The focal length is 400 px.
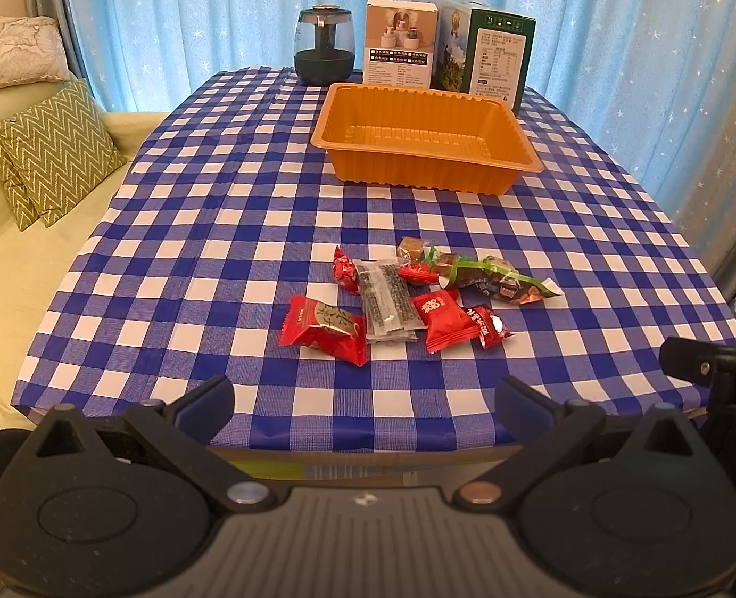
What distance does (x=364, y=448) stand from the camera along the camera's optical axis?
0.258 meters

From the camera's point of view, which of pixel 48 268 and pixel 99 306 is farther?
pixel 48 268

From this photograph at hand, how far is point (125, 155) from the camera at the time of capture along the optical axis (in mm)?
1147

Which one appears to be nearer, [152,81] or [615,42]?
[615,42]

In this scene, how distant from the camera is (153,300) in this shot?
335 millimetres

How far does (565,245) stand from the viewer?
0.425 meters

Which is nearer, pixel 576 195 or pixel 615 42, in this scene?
pixel 576 195

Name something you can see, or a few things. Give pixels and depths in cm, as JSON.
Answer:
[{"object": "orange tray", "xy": [426, 138], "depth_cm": 56.9}, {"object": "table", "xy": [174, 243], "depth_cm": 38.9}, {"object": "snacks", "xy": [407, 299], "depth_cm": 33.2}]

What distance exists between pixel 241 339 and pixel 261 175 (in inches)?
10.03

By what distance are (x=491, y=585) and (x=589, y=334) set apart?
1.163ft

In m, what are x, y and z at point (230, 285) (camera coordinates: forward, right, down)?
(0.355, -0.128, -0.012)

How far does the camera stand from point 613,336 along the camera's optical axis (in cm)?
33.6

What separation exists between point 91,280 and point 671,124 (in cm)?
133.6

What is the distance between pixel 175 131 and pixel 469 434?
2.036 ft

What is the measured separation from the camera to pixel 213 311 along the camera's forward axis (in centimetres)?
33.3

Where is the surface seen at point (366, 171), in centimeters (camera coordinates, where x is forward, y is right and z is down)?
(45.9, -0.1, -15.3)

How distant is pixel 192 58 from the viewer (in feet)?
3.271

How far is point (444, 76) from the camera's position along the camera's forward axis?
69.9 cm
